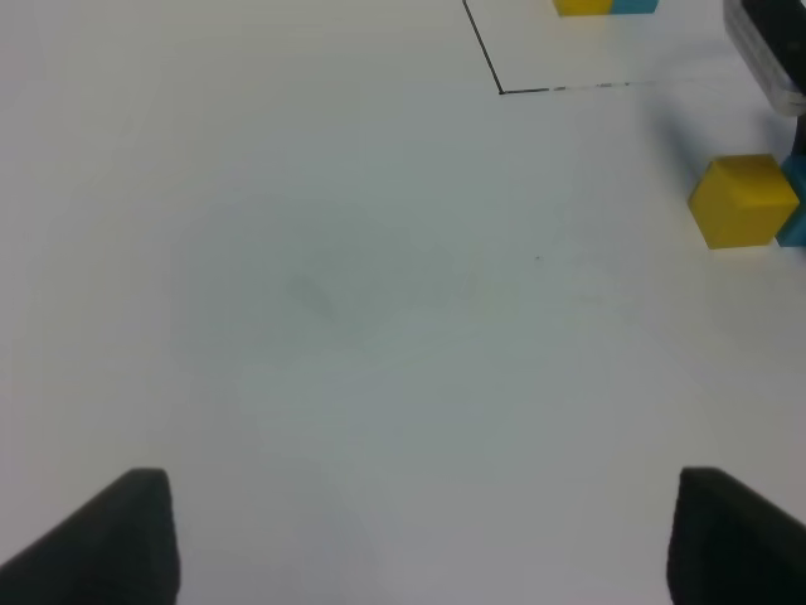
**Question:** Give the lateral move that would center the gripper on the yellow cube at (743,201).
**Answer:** Right by 18.6cm.

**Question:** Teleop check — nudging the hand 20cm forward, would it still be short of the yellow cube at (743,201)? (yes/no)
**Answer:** Yes.

